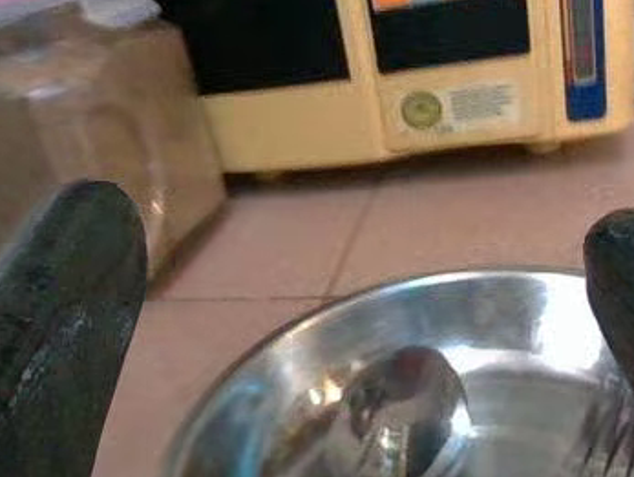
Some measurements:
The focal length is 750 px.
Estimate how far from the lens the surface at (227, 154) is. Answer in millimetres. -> Approx. 394 millimetres
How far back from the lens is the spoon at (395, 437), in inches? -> Approx. 8.3 inches
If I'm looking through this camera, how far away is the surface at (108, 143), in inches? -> Approx. 11.9 inches
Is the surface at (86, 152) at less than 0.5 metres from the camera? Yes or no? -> Yes
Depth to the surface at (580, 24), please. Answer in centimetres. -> Approx. 32.6 centimetres
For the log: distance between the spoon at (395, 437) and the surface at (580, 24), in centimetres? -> Approx. 21.4 centimetres
